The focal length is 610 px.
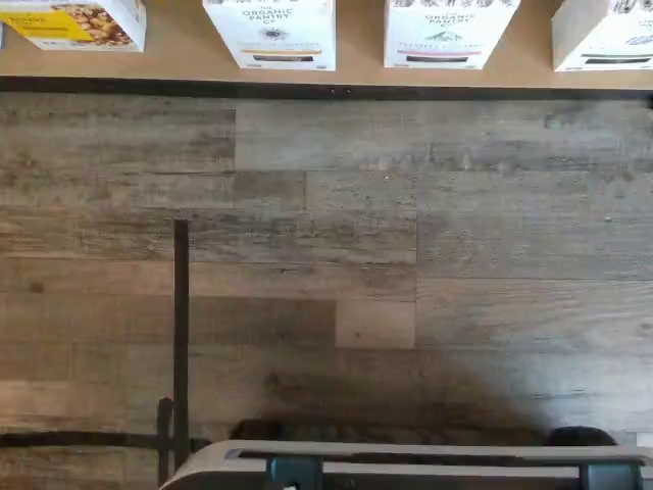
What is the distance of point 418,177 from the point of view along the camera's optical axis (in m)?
0.825

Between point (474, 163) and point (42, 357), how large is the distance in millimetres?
639

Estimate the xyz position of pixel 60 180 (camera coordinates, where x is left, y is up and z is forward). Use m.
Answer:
(0.375, 0.104, 0.847)

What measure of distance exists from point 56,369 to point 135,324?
0.123 metres

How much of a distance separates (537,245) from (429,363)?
21.1cm

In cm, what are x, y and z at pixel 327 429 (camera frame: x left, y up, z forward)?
(1.1, -22.9, 81.6)

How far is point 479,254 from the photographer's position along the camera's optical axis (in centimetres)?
81.6

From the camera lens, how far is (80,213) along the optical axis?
2.769 feet

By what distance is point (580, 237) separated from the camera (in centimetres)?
81.2

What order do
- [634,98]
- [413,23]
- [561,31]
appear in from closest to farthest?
[413,23] → [561,31] → [634,98]

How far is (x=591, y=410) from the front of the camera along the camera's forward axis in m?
0.803

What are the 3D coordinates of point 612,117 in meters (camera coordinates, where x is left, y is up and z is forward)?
(-0.366, 0.182, 0.816)

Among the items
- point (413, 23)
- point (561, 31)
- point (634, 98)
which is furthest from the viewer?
point (634, 98)

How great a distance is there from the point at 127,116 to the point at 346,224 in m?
0.335

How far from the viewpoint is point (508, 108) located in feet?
2.701

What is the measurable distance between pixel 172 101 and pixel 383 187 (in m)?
0.311

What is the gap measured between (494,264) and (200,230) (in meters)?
0.397

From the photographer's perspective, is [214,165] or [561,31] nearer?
[561,31]

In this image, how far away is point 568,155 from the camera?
0.817 meters

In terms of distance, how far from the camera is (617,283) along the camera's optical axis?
808mm

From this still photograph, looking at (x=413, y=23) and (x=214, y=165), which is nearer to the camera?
(x=413, y=23)

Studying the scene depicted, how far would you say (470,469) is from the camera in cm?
50.1

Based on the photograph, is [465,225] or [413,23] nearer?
[413,23]
